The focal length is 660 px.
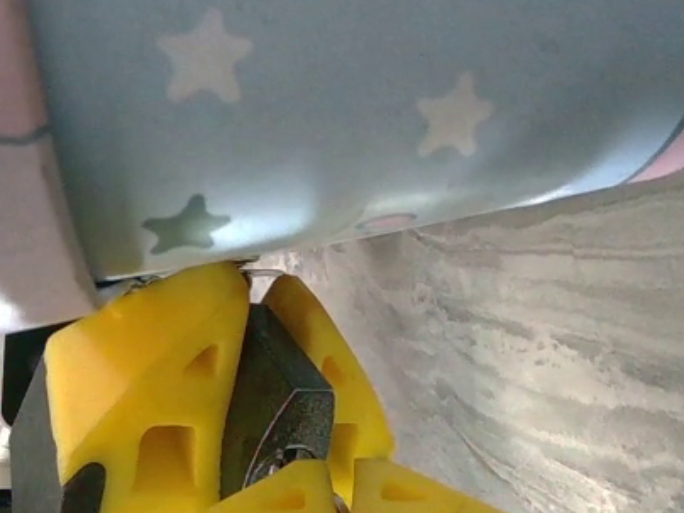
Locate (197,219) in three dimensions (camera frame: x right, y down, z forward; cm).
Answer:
(-1.4, -0.4, 6.3)

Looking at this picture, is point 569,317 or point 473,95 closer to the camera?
point 473,95

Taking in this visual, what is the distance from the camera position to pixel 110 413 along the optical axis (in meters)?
0.097

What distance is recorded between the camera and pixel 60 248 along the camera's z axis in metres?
0.060

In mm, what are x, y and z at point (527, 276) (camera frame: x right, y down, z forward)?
(34, 4, 121)

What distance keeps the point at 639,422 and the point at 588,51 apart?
0.062m

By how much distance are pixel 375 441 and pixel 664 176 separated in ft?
0.226

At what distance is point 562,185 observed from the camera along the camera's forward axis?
2.86 inches

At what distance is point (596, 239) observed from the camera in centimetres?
9.9

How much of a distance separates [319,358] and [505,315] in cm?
4.2

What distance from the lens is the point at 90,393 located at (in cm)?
10.1

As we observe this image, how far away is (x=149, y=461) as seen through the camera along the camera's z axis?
0.335 ft

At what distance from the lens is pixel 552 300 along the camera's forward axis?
115mm

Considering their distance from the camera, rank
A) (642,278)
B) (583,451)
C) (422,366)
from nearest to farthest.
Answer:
1. (642,278)
2. (583,451)
3. (422,366)

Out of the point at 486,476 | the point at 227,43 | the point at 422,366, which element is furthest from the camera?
the point at 422,366

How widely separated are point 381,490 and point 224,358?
0.035 meters

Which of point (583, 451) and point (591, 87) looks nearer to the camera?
point (591, 87)

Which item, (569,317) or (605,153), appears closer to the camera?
(605,153)

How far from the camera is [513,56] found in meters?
0.061

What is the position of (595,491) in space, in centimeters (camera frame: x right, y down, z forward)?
(4.5, 4.2, 11.8)

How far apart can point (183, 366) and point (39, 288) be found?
4.1 centimetres

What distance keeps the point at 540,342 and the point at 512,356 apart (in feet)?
0.045

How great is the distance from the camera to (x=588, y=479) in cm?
11.9
